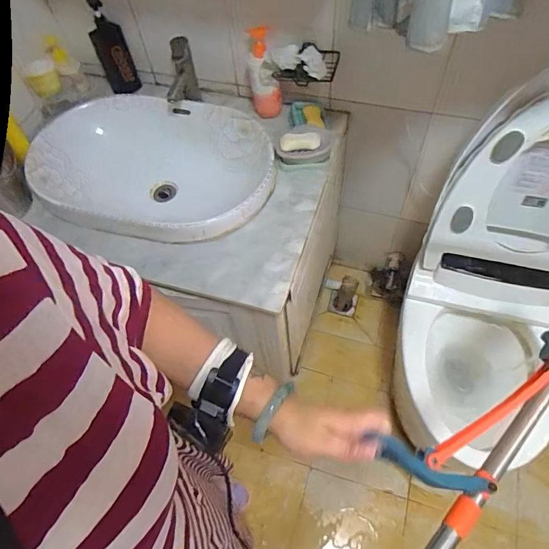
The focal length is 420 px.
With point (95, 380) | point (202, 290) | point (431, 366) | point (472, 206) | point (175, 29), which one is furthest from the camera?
point (431, 366)

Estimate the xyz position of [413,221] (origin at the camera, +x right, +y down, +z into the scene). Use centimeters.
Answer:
(44.0, -16.6, 132.0)

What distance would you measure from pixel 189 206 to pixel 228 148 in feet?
0.582

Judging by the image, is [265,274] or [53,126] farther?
[53,126]

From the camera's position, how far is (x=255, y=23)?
938 millimetres

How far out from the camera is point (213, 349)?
44.7 centimetres

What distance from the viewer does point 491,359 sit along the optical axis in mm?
1145

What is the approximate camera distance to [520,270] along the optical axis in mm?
1014

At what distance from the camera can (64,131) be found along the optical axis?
3.467ft

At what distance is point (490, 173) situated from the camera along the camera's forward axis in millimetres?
864

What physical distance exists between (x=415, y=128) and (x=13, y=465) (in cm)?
106.2

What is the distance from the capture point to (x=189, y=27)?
1.015 meters

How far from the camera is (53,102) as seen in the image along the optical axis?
109.9 centimetres

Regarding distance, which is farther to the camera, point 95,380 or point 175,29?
point 175,29

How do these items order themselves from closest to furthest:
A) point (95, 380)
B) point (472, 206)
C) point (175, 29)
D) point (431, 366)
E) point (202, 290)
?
point (95, 380) < point (202, 290) < point (472, 206) < point (175, 29) < point (431, 366)

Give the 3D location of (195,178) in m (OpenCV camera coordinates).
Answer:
(-0.205, -0.248, 1.078)

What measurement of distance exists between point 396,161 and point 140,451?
102.6cm

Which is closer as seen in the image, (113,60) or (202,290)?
(202,290)

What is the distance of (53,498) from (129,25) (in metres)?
1.119

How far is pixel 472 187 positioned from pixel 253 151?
506mm

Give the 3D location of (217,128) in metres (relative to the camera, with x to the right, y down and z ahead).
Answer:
(-0.145, -0.369, 1.058)

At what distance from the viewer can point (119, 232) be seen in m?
0.876

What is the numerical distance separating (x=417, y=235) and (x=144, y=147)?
877 millimetres
